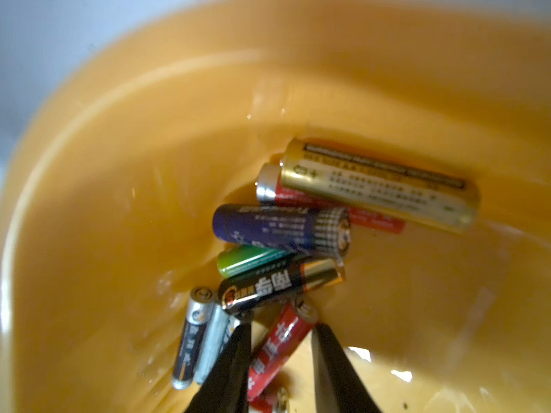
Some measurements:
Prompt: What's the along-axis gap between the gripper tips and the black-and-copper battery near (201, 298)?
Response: 0.8 cm

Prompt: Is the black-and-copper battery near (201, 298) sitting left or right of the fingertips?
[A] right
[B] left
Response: [B]

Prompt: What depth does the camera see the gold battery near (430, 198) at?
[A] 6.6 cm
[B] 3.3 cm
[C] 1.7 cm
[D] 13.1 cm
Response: [A]

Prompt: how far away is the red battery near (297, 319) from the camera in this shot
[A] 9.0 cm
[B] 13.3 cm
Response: [A]

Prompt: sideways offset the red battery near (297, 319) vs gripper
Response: 0.7 cm right

